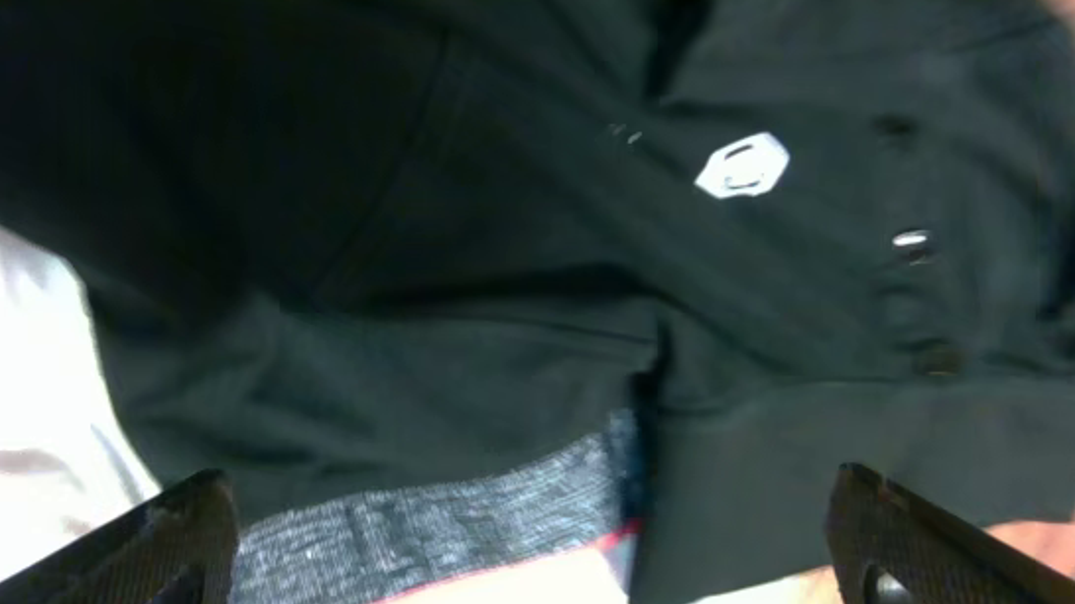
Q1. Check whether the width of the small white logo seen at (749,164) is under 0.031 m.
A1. yes

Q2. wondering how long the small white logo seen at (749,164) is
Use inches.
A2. roughly 1.2 in

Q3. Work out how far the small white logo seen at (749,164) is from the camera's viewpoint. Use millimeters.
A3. roughly 190 mm

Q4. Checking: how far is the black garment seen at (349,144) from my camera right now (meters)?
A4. roughly 0.166 m

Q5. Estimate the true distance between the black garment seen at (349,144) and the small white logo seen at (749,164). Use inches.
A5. roughly 4.5 in

